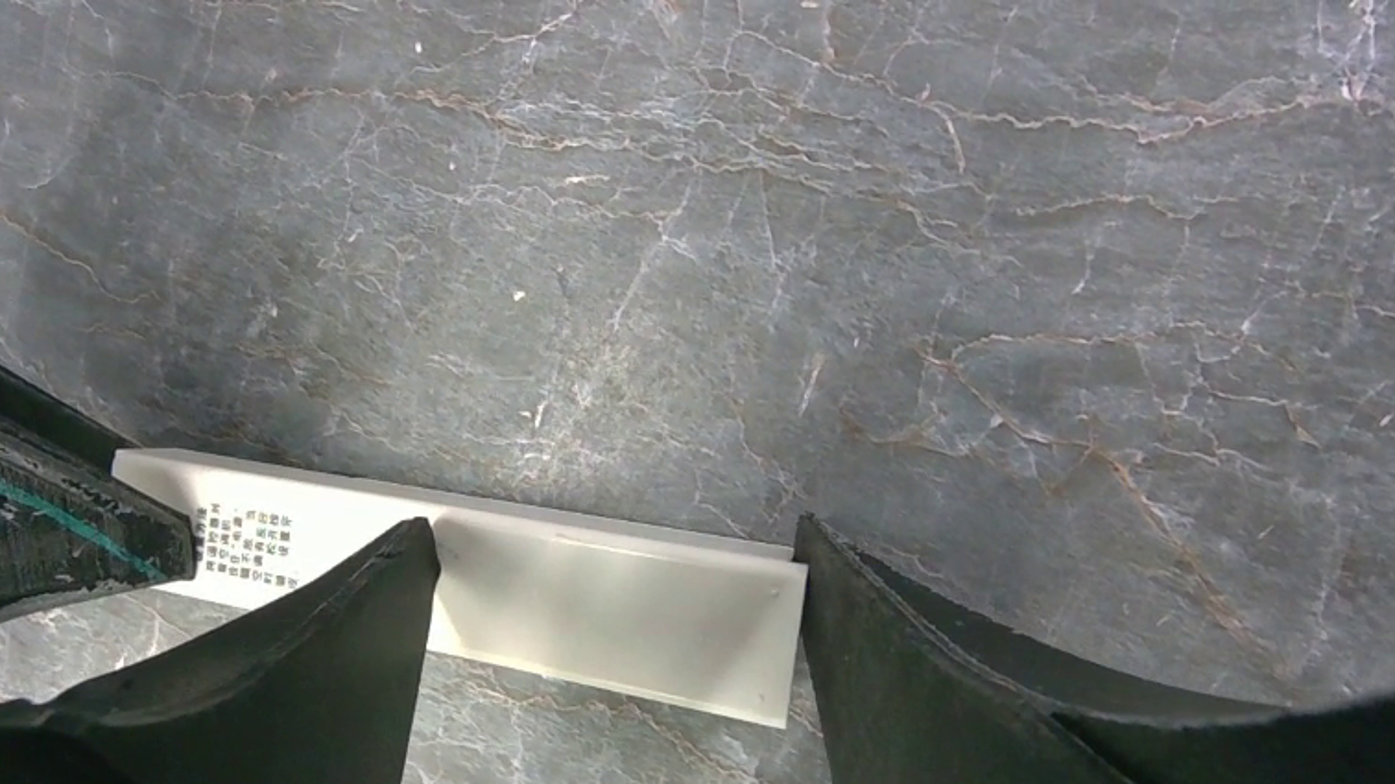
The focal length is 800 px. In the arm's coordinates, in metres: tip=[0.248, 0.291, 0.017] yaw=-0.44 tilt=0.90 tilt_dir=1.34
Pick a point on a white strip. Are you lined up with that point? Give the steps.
White strip: pixel (639, 609)
Spot straight below the gripper: (614, 536)
Gap right in the image ~ 0.006 m
Gap up in the image ~ -0.013 m
Image right, in the arm's axes = (cos(yaw), sin(yaw)) = (cos(-0.44), sin(-0.44)) = (0.905, -0.426)
Image up, in the arm's axes = (-sin(yaw), cos(yaw)) = (0.426, 0.905)
Move = gap right * image right + gap up * image up = 0.006 * (0.905, -0.426) + (-0.013) * (0.426, 0.905) = (0.000, -0.014) m
New position = tip + move = (0.248, 0.291) + (0.000, -0.014) = (0.248, 0.277) m
Distance to move = sqrt(0.000**2 + (-0.014)**2) = 0.014 m
Lined up (within 0.02 m)? 0.014 < 0.02, so yes
